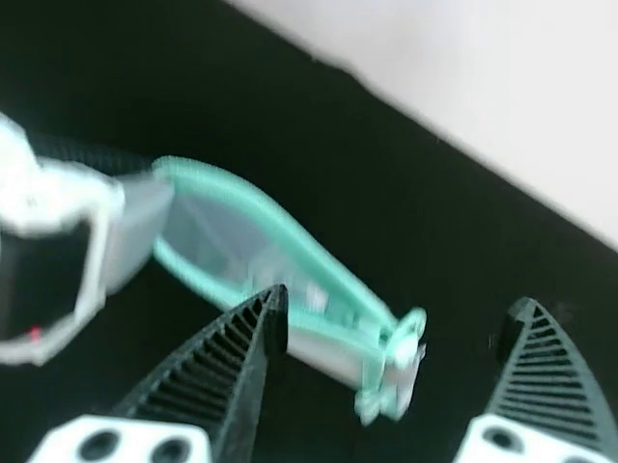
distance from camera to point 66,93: 48.9 cm
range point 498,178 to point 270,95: 27.3 cm
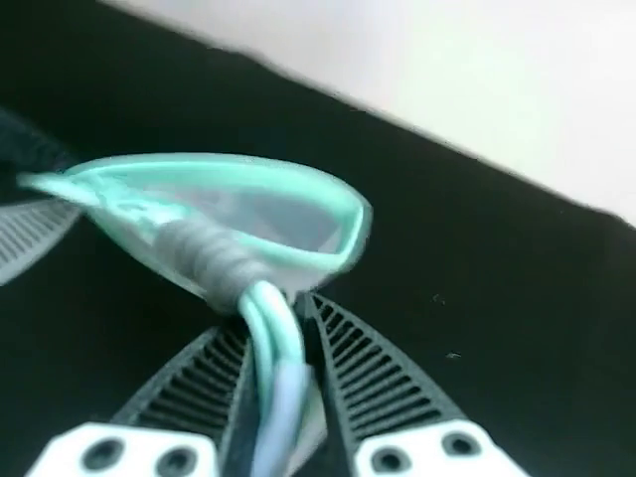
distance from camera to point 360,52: 40.4 cm
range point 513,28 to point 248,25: 22.6 cm
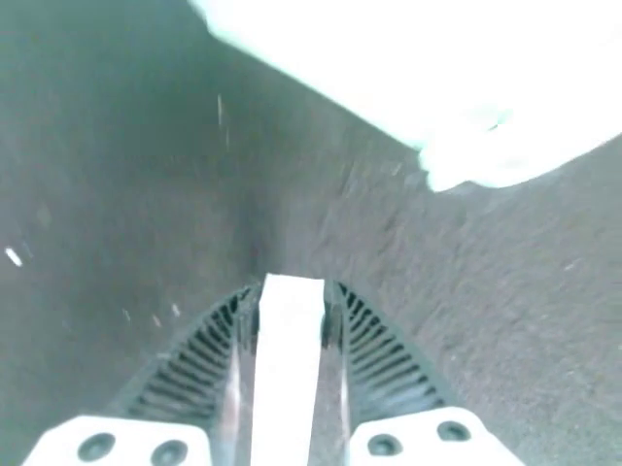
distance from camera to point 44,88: 20.1 cm
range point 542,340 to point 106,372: 20.8 cm
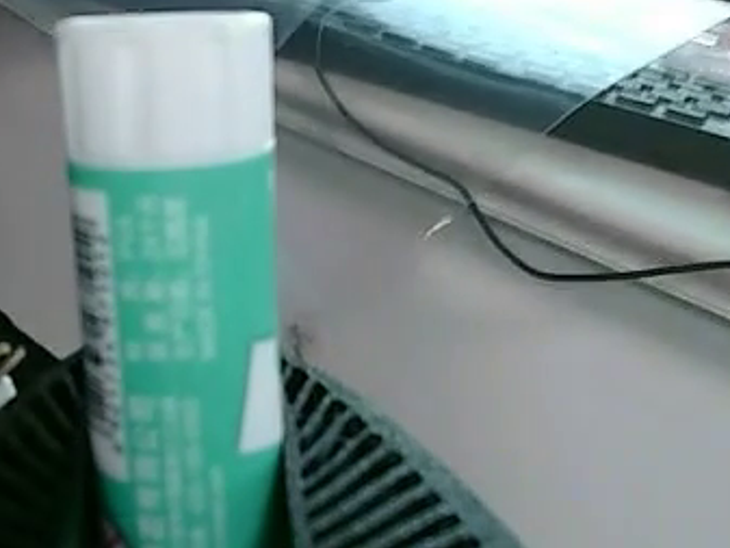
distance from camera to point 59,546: 9.3 cm
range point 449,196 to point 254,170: 32.8 cm
